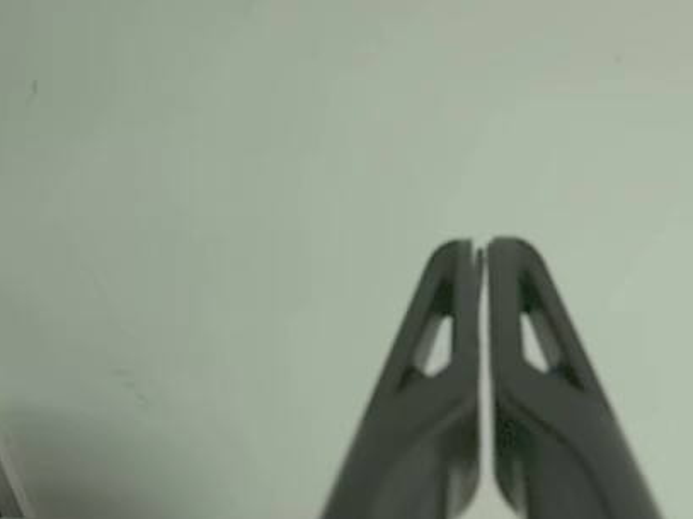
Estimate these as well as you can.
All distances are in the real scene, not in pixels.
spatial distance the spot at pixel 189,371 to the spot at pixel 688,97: 0.487 m.
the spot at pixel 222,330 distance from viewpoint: 0.744 m.
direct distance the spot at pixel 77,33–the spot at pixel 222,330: 0.275 m.
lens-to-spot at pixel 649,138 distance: 0.588 m.
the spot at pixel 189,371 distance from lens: 0.776 m.
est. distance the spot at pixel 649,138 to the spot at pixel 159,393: 0.490 m.
